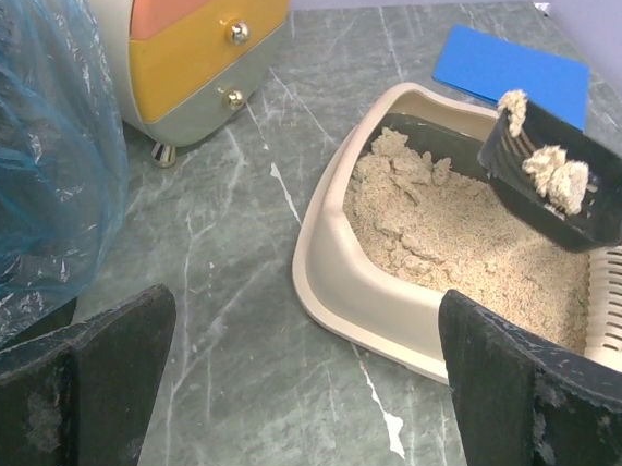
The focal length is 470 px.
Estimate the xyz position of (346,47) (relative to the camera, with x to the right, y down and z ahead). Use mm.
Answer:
(52, -267, 677)

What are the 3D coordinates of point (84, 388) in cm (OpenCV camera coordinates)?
(-4.5, 3.1, 9.4)

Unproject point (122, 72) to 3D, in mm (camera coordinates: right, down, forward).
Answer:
(-143, -122, 363)

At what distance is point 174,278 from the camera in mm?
440

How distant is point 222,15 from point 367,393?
0.354m

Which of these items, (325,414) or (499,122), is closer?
(499,122)

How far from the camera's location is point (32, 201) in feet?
0.684

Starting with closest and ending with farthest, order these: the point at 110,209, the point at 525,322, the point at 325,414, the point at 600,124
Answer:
the point at 110,209 → the point at 325,414 → the point at 525,322 → the point at 600,124

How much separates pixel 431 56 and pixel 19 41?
0.622 m

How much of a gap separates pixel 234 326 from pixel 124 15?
26.0 cm

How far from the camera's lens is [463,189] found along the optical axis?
0.542 metres

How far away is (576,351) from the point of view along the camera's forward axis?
1.466 feet

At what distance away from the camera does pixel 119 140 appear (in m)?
0.262

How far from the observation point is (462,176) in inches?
21.64

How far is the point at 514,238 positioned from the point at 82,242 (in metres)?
0.441

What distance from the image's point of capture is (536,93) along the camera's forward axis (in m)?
0.681

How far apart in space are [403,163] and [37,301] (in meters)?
0.390

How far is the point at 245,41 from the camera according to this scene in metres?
0.436

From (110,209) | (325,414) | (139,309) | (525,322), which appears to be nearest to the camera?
(139,309)

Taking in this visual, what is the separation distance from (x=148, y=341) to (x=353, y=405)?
312 millimetres

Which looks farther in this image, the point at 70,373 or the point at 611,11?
the point at 611,11

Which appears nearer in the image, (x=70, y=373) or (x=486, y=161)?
(x=70, y=373)

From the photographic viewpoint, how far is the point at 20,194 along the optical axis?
0.665 feet
